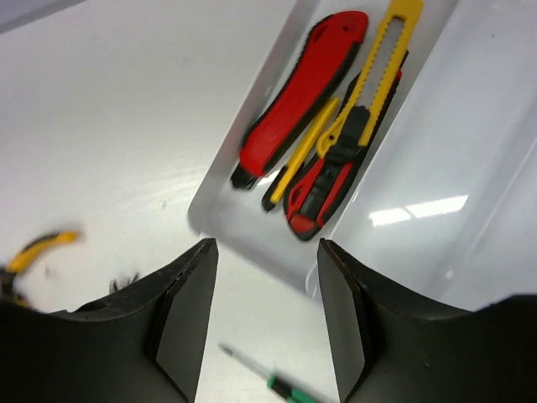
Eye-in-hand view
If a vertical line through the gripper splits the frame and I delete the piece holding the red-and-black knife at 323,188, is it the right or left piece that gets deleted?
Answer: right
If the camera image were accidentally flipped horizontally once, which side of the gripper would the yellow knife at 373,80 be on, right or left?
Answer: left
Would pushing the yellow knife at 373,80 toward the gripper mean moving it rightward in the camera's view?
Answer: no
